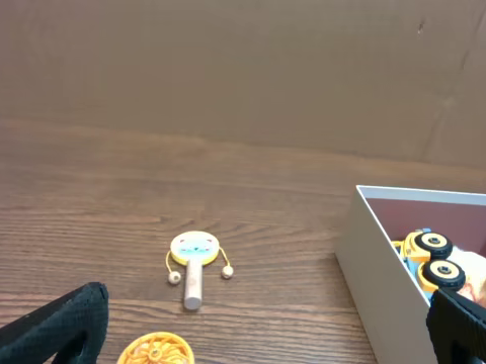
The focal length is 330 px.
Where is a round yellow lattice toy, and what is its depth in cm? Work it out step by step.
Pixel: (160, 348)
Endpoints: (126, 347), (190, 347)
Span in the image = 190 - 126 = 64 px
Real span ≈ 4.4 cm
Distance = focal length * real span / span in the image = 330 * 4.4 / 64 = 22.7 cm
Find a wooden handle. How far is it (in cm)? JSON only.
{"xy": [193, 267], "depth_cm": 31.2}
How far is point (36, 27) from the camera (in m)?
0.50
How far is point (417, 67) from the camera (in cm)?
56.8
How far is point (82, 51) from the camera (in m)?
0.53
